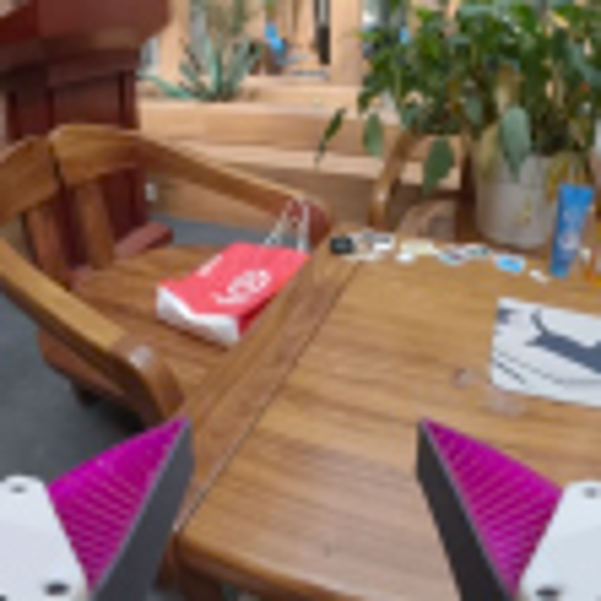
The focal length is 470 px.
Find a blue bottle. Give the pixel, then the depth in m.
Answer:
[576,213], 0.682 m

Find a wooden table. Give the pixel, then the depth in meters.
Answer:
[349, 408], 0.503 meters

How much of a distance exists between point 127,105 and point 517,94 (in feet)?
4.664

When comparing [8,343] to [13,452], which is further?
[8,343]

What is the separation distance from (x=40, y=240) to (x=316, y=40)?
7.556 metres

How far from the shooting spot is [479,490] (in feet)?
0.371

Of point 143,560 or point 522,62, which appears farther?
point 522,62

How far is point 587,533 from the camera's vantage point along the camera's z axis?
8.0 centimetres

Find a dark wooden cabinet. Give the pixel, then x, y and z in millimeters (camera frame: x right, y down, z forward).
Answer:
[67, 62], at (-781, -770, 1288)

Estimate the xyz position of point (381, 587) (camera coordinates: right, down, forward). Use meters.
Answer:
(0.063, 0.232, 0.324)

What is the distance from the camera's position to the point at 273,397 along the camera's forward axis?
519 mm

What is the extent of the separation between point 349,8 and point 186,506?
5020 mm

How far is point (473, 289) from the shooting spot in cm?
71.1

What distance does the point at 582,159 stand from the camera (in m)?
1.053

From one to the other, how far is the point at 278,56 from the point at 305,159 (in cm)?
509.4

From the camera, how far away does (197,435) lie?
1.530 feet

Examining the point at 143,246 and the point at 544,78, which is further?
the point at 143,246

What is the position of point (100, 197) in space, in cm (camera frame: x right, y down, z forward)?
(-49.9, -24.7, 108.4)

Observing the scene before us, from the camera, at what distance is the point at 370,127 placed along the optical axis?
128.7cm

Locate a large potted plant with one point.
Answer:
(511, 56)

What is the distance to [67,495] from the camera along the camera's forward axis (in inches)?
4.07
